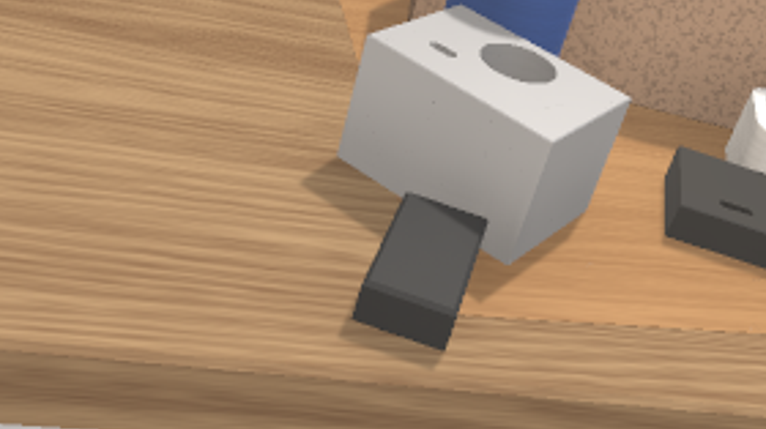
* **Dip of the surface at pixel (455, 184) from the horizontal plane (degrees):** 90 degrees
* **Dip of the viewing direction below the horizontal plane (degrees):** 34 degrees
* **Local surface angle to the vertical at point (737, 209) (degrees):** 88 degrees
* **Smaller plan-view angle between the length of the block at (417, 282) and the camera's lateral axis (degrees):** 75 degrees
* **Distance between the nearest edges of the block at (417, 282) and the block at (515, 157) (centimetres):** 0.4 centimetres
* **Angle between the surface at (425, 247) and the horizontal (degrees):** 0 degrees
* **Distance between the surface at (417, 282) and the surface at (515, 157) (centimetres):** 5.6 centimetres
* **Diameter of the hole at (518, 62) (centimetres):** 2.7 centimetres
